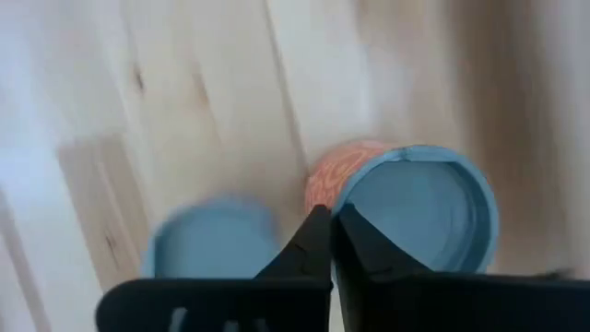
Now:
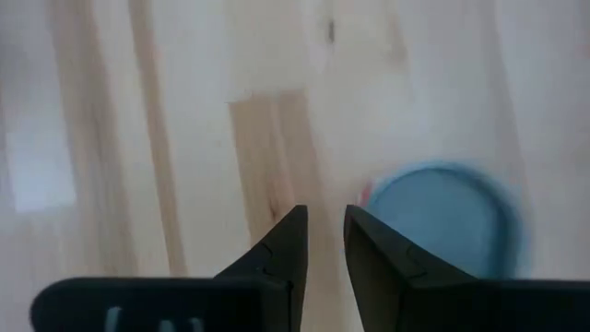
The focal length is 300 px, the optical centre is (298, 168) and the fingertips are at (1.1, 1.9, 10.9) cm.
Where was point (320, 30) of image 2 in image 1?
[127, 70]
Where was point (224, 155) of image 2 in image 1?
[60, 201]
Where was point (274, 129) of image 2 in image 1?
[100, 171]
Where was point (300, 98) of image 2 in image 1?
[119, 141]
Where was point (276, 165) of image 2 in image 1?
[107, 204]
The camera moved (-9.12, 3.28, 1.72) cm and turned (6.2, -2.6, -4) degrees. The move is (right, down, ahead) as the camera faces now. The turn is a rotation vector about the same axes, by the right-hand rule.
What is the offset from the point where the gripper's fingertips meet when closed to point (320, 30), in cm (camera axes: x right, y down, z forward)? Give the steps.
In image 1: (127, 70)
Lens distortion: small
Corrected for the turn = (127, 70) rotated by (-6.2, 2.6, 4) degrees = (155, 96)
Shift in x = 155 − 320 = -165 px
Pixels from centre = 155 − 298 = -143 px
Depth = (focal length × move right − pixels from centre × move ahead) / shift = (300 × (-9.12) − (-143) × 1.72) / (-165) = (-2736 − (-245.96)) / (-165) = -2490.04 / (-165) = 15.1 cm
Right of the camera = (x − centre x) × depth / focal length = (320 − 298) × 15.1 / 300 = 1.1 cm
Down from the camera = (y − centre y) × depth / focal length = (30 − 168) × 15.1 / 300 = -6.9 cm
Offset = (right, down, depth) − fingertips = (1.1, -6.9, 15.1) − (1.1, 1.9, 10.9) = (0.0, -8.8, 4.2) cm
Between the fingers? no
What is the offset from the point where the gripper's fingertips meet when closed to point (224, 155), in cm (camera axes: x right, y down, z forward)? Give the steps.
In image 1: (60, 201)
Lens distortion: small
Corrected for the turn = (60, 201) rotated by (-6.2, 2.6, 4) degrees = (75, 217)
Shift in x = 75 − 224 = -149 px
Pixels from centre = 75 − 298 = -223 px
Depth = (focal length × move right − pixels from centre × move ahead) / shift = (300 × (-9.12) − (-223) × 1.72) / (-149) = (-2736 − (-383.56)) / (-149) = -2352.44 / (-149) = 15.8 cm
Right of the camera = (x − centre x) × depth / focal length = (224 − 298) × 15.8 / 300 = -3.9 cm
Down from the camera = (y − centre y) × depth / focal length = (155 − 168) × 15.8 / 300 = -0.7 cm
Offset = (right, down, depth) − fingertips = (-3.9, -0.7, 15.8) − (1.1, 1.9, 10.9) = (-5.0, -2.6, 4.9) cm
Between the fingers? no
